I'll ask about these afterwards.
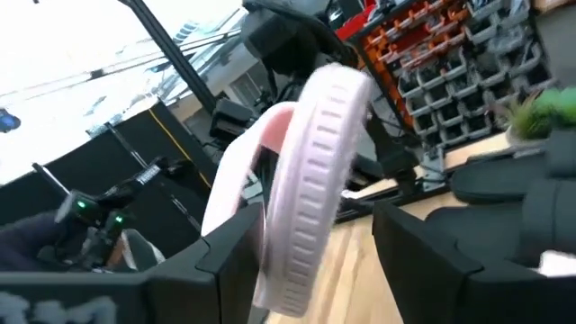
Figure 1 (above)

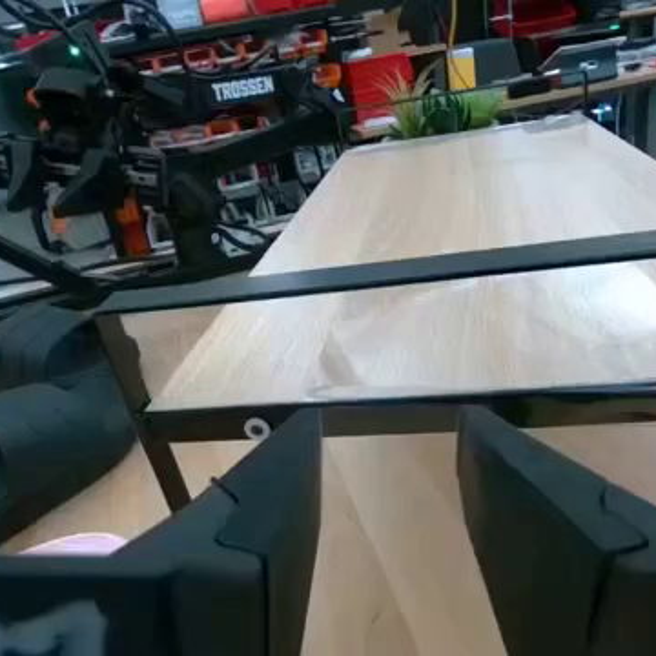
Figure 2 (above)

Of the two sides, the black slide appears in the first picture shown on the right.
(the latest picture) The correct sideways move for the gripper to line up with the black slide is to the left.
